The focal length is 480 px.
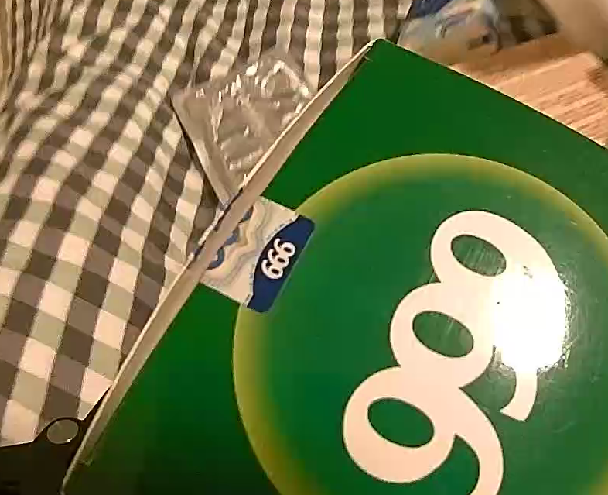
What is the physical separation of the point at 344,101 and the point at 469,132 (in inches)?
0.87

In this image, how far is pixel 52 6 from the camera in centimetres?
30.0

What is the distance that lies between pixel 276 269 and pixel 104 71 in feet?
0.713

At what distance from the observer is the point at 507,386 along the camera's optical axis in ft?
0.191

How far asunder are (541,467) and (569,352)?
17mm

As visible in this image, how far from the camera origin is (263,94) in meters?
0.251

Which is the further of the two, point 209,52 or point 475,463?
point 209,52

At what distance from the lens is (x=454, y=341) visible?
2.41 inches

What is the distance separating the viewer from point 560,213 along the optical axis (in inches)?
2.66

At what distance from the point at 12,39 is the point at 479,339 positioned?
0.440 metres

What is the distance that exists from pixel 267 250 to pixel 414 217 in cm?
2.2

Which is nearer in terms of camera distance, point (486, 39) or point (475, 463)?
point (475, 463)

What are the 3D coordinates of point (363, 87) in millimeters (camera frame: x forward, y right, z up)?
(80, 10, 28)

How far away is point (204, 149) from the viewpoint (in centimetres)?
23.3

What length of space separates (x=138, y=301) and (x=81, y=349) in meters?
0.027

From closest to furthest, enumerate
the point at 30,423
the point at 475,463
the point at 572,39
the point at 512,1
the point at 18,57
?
the point at 475,463
the point at 30,423
the point at 572,39
the point at 512,1
the point at 18,57

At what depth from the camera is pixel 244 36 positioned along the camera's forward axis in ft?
0.950

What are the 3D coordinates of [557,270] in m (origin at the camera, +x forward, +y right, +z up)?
(0.064, 0.037, -0.004)

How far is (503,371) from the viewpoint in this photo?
5.9 cm

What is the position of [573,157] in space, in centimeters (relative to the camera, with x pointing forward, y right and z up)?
(7.2, 4.6, 1.5)

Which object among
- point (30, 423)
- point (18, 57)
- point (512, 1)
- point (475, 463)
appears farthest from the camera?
point (18, 57)

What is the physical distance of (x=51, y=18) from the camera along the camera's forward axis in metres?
0.293

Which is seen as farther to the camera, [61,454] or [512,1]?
[512,1]
